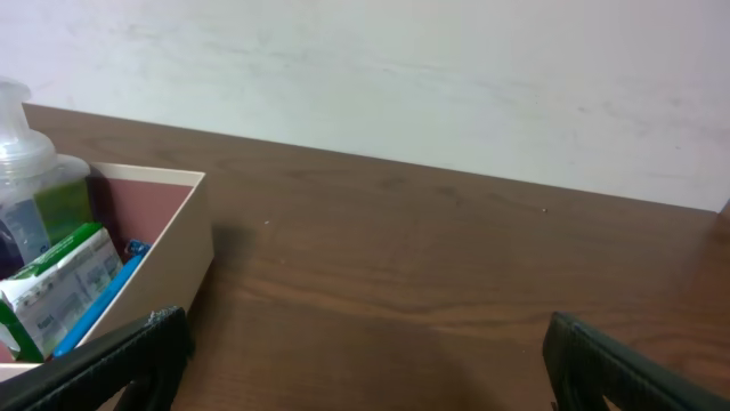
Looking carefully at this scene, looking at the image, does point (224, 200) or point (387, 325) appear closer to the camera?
point (387, 325)

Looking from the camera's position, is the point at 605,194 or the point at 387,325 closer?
the point at 387,325

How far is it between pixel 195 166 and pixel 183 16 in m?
0.23

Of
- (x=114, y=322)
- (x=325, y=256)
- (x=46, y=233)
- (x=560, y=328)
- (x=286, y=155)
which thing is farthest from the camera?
(x=286, y=155)

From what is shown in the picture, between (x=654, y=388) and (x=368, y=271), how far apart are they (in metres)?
0.32

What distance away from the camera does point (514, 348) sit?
1.028 ft

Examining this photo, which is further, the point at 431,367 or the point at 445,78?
the point at 445,78

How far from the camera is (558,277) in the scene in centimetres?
40.4

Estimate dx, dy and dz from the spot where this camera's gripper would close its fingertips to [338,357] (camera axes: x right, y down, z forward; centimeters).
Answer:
(-1.8, 8.3, 18.9)

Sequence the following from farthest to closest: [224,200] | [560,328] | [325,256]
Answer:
1. [224,200]
2. [325,256]
3. [560,328]

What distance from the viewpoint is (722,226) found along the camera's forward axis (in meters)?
0.57

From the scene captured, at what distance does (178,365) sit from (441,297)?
0.30 meters

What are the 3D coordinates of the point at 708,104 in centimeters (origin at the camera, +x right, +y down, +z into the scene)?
(49.1, -14.1, 51.9)

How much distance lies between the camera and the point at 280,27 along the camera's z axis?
1.744 ft

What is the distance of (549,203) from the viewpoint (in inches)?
22.05

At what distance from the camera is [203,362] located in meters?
0.27

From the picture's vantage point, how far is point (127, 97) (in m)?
0.61

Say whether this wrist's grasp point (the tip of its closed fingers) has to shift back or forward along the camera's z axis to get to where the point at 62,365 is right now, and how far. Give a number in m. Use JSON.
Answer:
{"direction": "back", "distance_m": 0.029}

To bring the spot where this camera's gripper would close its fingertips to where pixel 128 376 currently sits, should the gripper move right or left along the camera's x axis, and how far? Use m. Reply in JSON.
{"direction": "left", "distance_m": 0.046}

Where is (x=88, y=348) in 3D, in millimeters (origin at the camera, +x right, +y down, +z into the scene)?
(-54, 28, 72)

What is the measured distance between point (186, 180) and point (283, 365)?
172 mm

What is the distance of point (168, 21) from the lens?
0.55 meters

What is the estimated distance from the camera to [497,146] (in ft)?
1.91

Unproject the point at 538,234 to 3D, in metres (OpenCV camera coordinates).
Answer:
(0.229, 0.040, 0.477)

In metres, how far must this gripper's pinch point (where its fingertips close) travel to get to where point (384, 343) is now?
0.22

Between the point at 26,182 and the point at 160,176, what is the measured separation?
0.09 meters

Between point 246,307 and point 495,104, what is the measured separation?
1.465 ft
